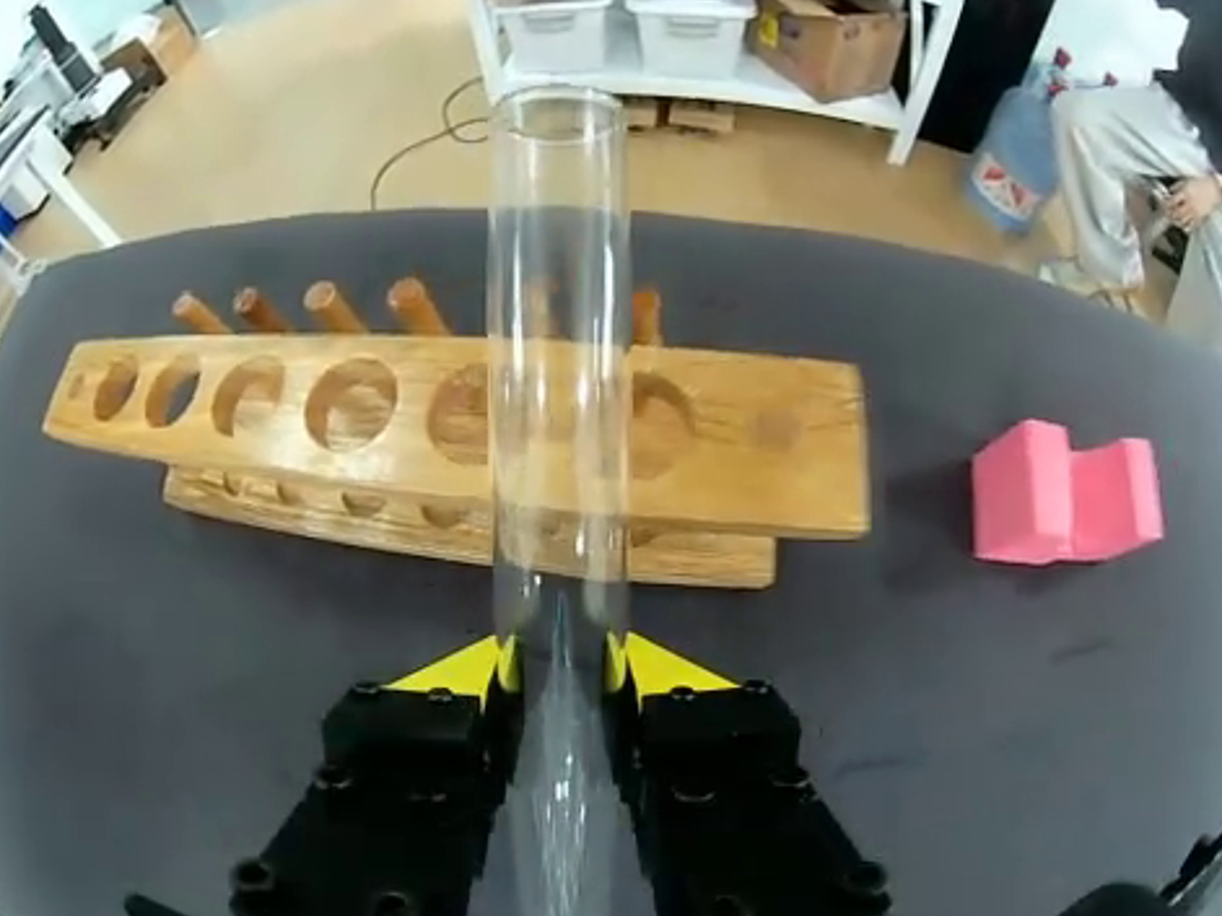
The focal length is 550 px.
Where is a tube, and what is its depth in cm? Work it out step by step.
Location: (556, 284)
Edges: (494, 542), (623, 542)
Size in the image = 623 - 494 = 129 px
True size ≈ 2.2 cm
Distance from the camera = focal length * true size / size in the image = 550 * 2.2 / 129 = 9.4 cm
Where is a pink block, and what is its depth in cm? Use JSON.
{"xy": [1018, 478], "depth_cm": 14.2}
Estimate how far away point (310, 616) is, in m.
0.177
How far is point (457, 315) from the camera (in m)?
0.220
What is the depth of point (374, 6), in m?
1.974
